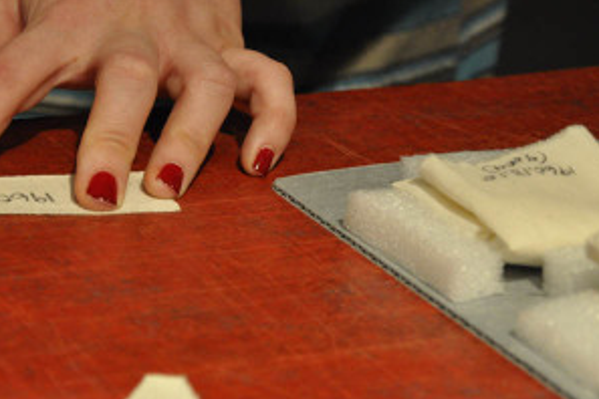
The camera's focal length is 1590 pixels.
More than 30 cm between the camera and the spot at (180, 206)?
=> Yes.
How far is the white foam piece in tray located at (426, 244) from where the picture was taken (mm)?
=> 440 mm.
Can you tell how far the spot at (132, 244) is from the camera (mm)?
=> 461 mm.
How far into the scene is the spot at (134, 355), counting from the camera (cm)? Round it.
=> 40 cm.
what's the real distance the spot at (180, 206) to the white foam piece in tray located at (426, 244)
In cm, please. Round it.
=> 9 cm.
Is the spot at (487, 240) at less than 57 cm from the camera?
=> Yes.
